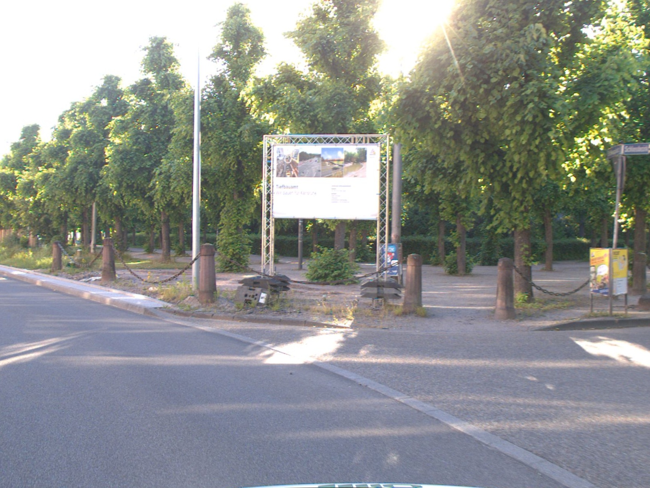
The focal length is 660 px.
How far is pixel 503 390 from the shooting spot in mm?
6660

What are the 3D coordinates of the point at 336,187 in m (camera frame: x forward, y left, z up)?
(14.16, -0.25, 1.16)

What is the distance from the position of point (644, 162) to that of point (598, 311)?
7.50 metres

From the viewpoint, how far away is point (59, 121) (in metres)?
49.3

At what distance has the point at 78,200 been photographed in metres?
36.4

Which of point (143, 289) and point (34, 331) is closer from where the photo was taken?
point (34, 331)

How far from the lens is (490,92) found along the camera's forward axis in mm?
13080

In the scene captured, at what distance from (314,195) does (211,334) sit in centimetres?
456

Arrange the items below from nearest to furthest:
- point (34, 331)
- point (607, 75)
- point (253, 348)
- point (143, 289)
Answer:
point (253, 348) < point (34, 331) < point (607, 75) < point (143, 289)

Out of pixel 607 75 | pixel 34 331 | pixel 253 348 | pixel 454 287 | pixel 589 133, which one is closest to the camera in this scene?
pixel 253 348

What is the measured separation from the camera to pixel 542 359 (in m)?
8.54

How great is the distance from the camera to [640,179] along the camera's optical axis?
59.7 ft

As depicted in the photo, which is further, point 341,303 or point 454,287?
point 454,287

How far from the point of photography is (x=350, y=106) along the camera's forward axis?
783 inches

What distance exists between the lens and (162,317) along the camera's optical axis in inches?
512

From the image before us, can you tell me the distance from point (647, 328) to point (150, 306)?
9.76 metres

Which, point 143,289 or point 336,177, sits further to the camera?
point 143,289

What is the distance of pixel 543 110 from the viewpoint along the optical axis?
1275 centimetres

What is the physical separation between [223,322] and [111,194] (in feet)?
81.8

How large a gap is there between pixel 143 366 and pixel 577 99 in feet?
32.7

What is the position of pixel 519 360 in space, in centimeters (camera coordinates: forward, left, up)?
(839, -250, -143)

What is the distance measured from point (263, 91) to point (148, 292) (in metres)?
7.16

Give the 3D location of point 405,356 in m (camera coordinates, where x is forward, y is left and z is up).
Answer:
(8.64, -1.06, -1.41)
